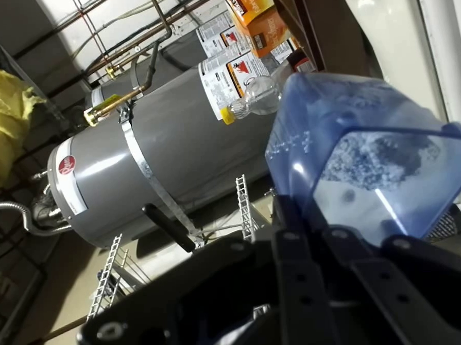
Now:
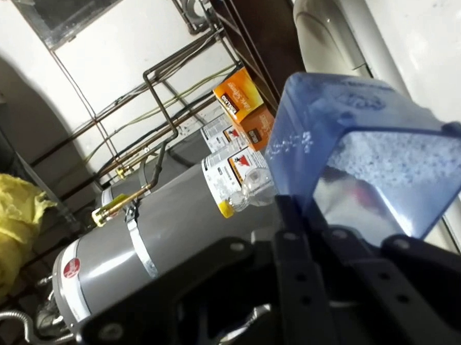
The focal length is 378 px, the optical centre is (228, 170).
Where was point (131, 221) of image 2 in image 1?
[126, 123]
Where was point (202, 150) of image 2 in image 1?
[197, 53]
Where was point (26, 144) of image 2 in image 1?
[7, 34]
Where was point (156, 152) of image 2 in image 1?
[148, 53]
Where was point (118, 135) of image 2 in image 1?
[107, 30]
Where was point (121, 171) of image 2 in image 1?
[111, 70]
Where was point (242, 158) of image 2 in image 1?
[242, 64]
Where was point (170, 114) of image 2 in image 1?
[163, 11]
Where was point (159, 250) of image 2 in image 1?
[154, 152]
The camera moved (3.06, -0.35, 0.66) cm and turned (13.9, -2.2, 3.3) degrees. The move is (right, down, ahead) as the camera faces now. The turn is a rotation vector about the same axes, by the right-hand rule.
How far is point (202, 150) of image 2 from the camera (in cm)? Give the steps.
In image 1: (197, 53)
Lens distortion: small
Without the rotation = (197, 53) rotated by (-13.9, 2.2, -3.3) degrees = (209, 150)
Parallax in x = 209 - 202 = 7 px, too small to triangulate
Depth ≈ 174.2 cm
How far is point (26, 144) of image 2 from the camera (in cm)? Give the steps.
In image 1: (7, 34)
Lens distortion: small
Without the rotation = (7, 34) rotated by (-13.9, 2.2, -3.3) degrees = (32, 144)
Parallax in x = 32 - 26 = 6 px, too small to triangulate
Depth ≈ 224.6 cm
